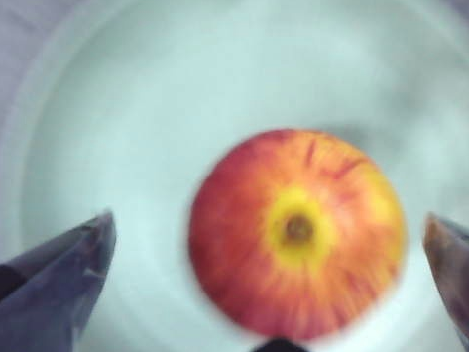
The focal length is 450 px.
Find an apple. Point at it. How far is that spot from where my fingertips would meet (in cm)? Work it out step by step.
Where the fingertips would meet: pixel (272, 224), depth ≈ 13.4 cm
Apple: pixel (296, 241), depth ≈ 11.6 cm
Ahead = object depth - fingertip depth = 11.6 - 13.4 = -1.8 cm
Right of the fingertips ≈ 0.6 cm
Down from the fingertips ≈ 0.1 cm
Straight-line distance = sqrt(ahead^2 + right^2 + down^2) = sqrt((-1.8)^2 + 0.6^2 + 0.1^2) = 1.9 cm
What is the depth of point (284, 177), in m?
0.119
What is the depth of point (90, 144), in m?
0.194
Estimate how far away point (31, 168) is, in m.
0.196
